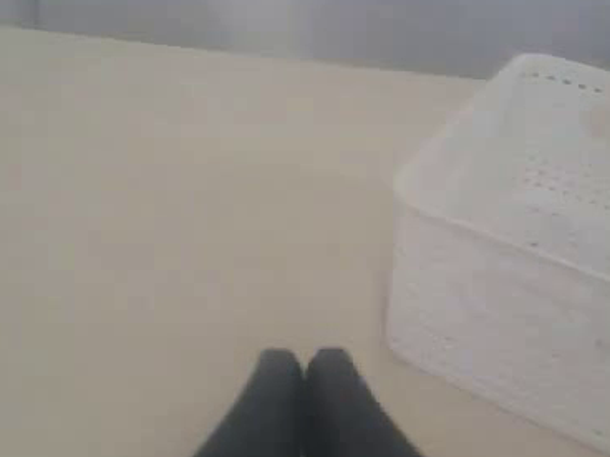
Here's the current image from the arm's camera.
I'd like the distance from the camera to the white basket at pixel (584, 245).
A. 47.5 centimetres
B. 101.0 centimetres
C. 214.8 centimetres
A
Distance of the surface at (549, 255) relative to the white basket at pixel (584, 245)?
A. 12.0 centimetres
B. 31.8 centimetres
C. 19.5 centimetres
C
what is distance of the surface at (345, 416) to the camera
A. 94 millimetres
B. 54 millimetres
A
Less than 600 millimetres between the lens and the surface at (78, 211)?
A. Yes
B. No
A
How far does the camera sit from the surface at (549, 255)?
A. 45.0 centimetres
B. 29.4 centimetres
B
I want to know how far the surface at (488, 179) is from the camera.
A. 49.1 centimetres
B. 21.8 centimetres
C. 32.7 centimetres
A
